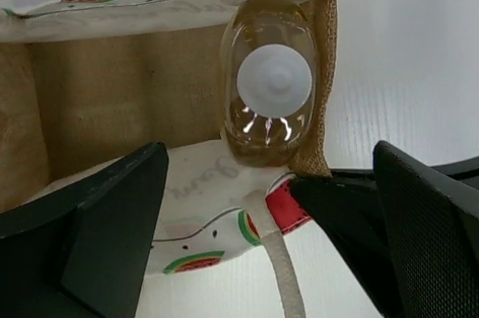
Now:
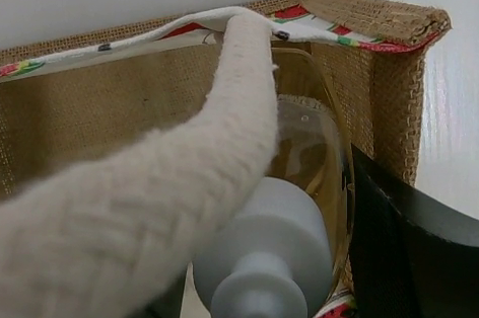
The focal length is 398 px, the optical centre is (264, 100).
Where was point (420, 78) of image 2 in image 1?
[326, 8]
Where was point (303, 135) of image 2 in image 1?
moved
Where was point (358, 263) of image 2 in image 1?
on the gripper
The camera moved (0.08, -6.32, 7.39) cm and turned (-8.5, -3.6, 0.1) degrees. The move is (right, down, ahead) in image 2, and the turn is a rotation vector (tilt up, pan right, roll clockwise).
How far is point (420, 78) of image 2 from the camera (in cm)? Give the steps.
Match in image 1: (326, 8)
Lens distortion: small
Without the rotation = (326, 8) rotated by (8.5, 3.6, -0.1) degrees = (355, -59)
Disparity in y = -59 − 78 = -137 px
Pixels from centre = -59 − 100 = -159 px
Depth = (focal length × move down − pixels from centre × move ahead) ÷ disparity = (398 × (-6.32) − (-159) × 7.39) ÷ (-137) = (-2515.36 − (-1175.01)) ÷ (-137) = -1340.35 ÷ (-137) = 9.8 cm
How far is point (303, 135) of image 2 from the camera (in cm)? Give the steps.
Match in image 1: it moved, so can't triangulate
Depth ≈ 11.0 cm
